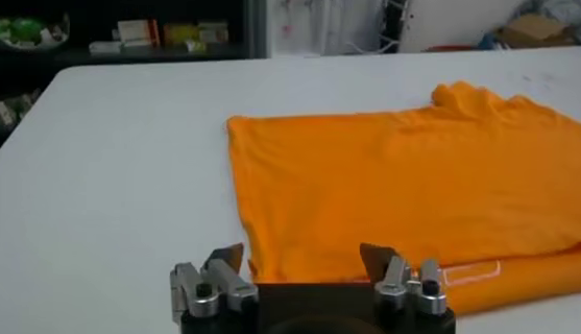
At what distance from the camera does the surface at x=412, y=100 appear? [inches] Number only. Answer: 22.1
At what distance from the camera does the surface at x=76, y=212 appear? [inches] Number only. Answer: 13.2
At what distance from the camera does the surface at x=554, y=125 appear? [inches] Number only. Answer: 20.2
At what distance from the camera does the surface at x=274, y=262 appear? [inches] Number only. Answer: 11.8
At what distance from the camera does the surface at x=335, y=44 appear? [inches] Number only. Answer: 77.1
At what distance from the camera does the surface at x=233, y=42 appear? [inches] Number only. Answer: 68.3
